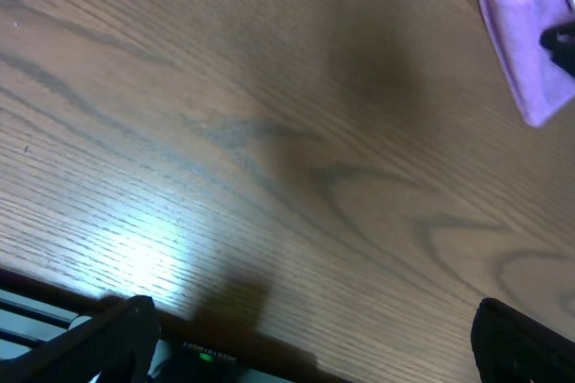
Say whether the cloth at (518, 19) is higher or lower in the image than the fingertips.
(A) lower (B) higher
B
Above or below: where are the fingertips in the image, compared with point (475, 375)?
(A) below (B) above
B
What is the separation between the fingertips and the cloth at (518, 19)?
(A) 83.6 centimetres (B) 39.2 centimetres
B
